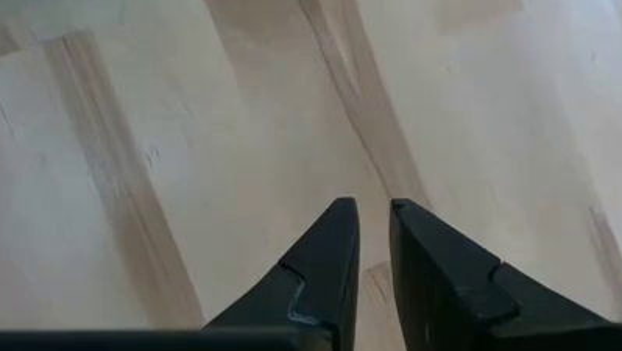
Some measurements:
Query: How far away does pixel (190, 56) sit from the point where this was shot?
A. 17 inches
B. 8 inches
Result: B.
Query: What's the length of the vector from pixel (611, 152) to pixel (8, 13)?
A. 10 inches
B. 5 inches
Result: A.
Query: the depth at pixel (8, 13)?
A. 8 inches
B. 14 inches
Result: A.
Query: How far off is pixel (102, 150) from whoever took this picture?
A. 37 inches
B. 17 inches
C. 8 inches
Result: C.
Query: What is the distance between the camera and pixel (345, 336)?
A. 1 inch
B. 3 inches
C. 2 inches
Result: B.
Query: If I'm looking through this camera, how far away is pixel (159, 85)?
A. 8 inches
B. 31 inches
C. 16 inches
Result: A.
Query: Along the viewing direction, how far away is pixel (77, 269)?
A. 15 inches
B. 28 inches
C. 4 inches
D. 8 inches
Result: D.
Query: what is distance of pixel (611, 152) to the camera
A. 9 inches
B. 4 inches
C. 34 inches
D. 17 inches
Result: A.
